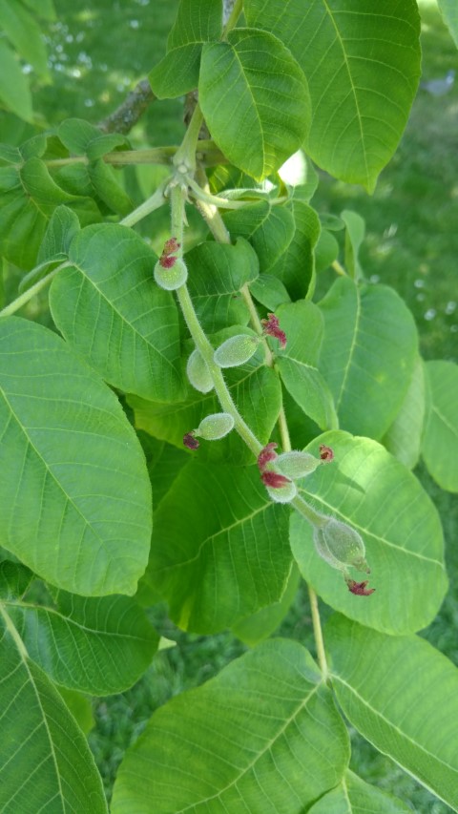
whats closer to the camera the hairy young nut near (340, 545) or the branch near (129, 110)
The hairy young nut.

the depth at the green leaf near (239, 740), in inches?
14.3 inches.

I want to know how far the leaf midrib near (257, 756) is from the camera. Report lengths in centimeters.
36.1 centimeters.

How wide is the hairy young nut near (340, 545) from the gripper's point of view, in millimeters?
10 millimeters.

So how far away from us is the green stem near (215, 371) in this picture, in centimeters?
33.1 centimeters.

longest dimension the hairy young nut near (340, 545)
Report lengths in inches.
0.6 inches.

